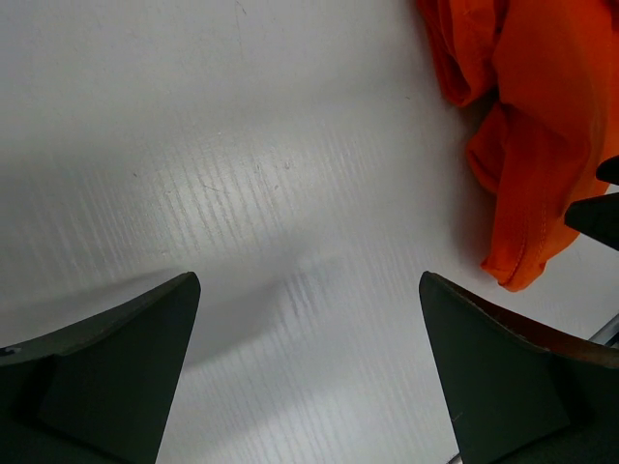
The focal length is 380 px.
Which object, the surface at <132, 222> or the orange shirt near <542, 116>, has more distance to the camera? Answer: the orange shirt near <542, 116>
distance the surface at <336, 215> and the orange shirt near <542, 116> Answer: roughly 121 millimeters
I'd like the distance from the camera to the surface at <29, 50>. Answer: roughly 133 millimeters
